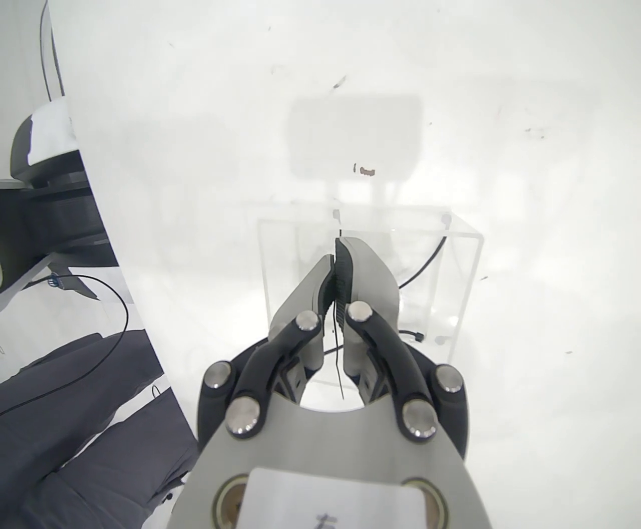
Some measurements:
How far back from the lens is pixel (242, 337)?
19.3 centimeters
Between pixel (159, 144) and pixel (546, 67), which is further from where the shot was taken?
pixel (159, 144)
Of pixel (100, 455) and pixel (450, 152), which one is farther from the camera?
pixel (100, 455)
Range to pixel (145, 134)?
14.9 centimeters
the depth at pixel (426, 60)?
10.5 centimeters
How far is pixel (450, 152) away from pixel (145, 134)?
18.6 centimeters
